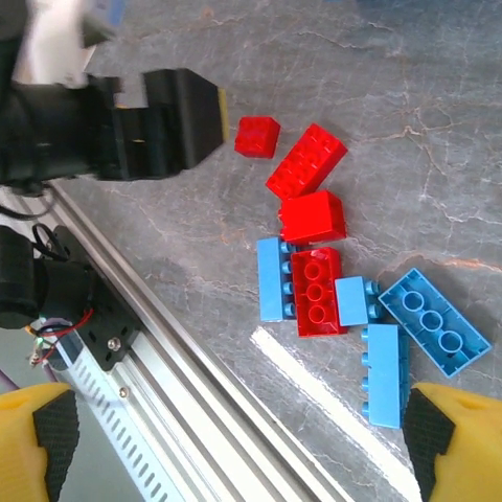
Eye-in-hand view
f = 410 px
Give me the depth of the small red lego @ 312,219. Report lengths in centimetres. roughly 30.0 cm
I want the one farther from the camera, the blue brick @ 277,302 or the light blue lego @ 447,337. the blue brick
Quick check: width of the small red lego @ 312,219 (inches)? roughly 1.8 in
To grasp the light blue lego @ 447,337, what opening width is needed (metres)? roughly 0.031 m
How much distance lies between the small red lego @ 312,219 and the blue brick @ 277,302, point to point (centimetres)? roughly 6.7 cm
